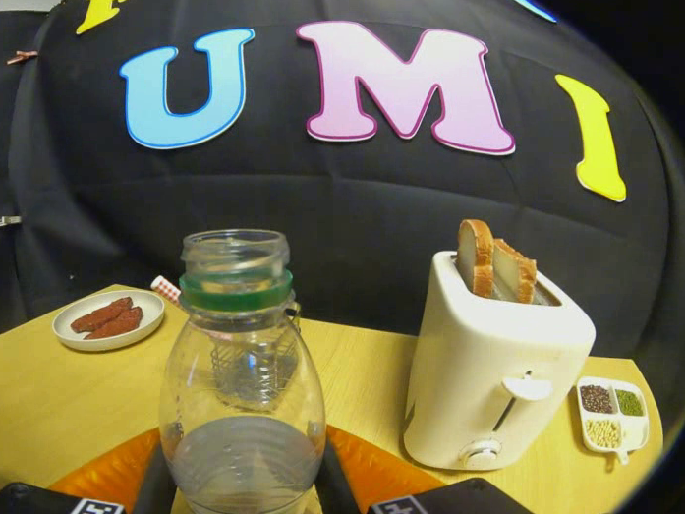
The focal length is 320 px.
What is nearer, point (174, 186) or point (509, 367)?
point (509, 367)

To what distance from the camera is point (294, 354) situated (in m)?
0.091

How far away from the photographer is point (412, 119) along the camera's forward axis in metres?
0.490

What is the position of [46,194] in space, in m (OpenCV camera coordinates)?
(-0.829, -0.262, 0.635)

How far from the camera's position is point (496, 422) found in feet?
0.612

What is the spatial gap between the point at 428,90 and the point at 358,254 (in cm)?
36.0

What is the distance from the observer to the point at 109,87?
529 millimetres

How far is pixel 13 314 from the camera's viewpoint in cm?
58.3

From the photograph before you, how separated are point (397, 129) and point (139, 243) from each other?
1.975 feet

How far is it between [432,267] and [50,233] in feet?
3.197

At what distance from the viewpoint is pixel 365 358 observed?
0.416 m

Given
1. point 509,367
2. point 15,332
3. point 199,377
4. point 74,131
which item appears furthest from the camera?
point 74,131

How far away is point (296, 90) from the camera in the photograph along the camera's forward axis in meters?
0.500

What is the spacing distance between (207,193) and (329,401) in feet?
1.553

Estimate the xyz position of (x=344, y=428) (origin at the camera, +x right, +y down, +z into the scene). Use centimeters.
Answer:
(1.3, 18.8, 27.6)

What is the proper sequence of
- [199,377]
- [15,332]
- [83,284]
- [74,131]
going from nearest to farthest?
[199,377] < [15,332] < [74,131] < [83,284]

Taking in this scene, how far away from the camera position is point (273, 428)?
7.9 centimetres

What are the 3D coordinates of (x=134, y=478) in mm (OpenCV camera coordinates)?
(-62, 83, 64)

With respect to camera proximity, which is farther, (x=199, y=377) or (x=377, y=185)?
(x=377, y=185)

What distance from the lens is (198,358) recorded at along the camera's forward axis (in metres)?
0.079

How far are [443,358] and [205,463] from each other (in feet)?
0.577

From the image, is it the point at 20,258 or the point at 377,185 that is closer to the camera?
the point at 377,185

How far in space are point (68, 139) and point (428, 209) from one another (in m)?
0.890
